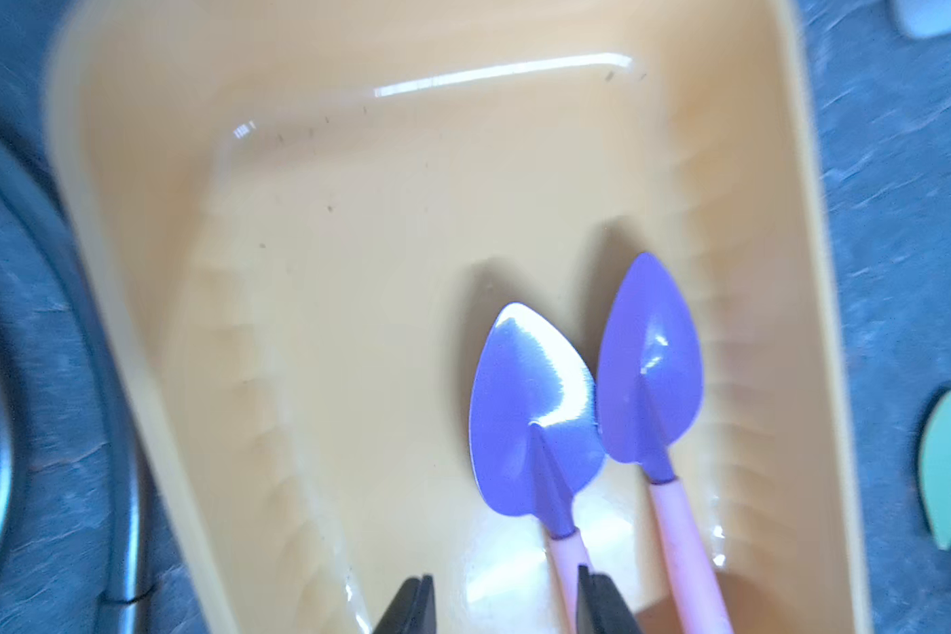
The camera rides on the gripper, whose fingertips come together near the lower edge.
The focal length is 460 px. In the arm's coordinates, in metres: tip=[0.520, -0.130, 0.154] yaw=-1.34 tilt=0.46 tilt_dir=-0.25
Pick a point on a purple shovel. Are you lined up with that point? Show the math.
Purple shovel: pixel (535, 406)
Going straight down, the gripper lands at: (438, 442)
Offset right in the image ~ 0.047 m
Offset up in the image ~ 0.017 m
Image right, in the arm's axes = (cos(yaw), sin(yaw)) = (cos(-1.34), sin(-1.34)) = (0.229, -0.973)
Image up, in the arm's axes = (-sin(yaw), cos(yaw)) = (0.973, 0.229)
Move = offset right * image right + offset up * image up = 0.047 * (0.229, -0.973) + 0.017 * (0.973, 0.229) = (0.027, -0.042) m
Target = tip + move = (0.520, -0.130) + (0.027, -0.042) = (0.547, -0.172) m
Length of the move = sqrt(0.027**2 + (-0.042)**2) = 0.050 m
Lined up (within 0.02 m)? 0.050 >= 0.02, so no
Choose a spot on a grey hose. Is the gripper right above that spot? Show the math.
Grey hose: pixel (123, 449)
Going straight down, the gripper lands at: (438, 442)
Offset right in the image ~ -0.130 m
Offset up in the image ~ 0.007 m
Image right, in the arm's axes = (cos(yaw), sin(yaw)) = (cos(-1.34), sin(-1.34)) = (0.229, -0.973)
Image up, in the arm's axes = (-sin(yaw), cos(yaw)) = (0.973, 0.229)
Move = offset right * image right + offset up * image up = -0.130 * (0.229, -0.973) + 0.007 * (0.973, 0.229) = (-0.023, 0.128) m
Target = tip + move = (0.520, -0.130) + (-0.023, 0.128) = (0.497, -0.002) m
Length of the move = sqrt((-0.023)**2 + 0.128**2) = 0.130 m
Lined up (within 0.02 m)? 0.130 >= 0.02, so no
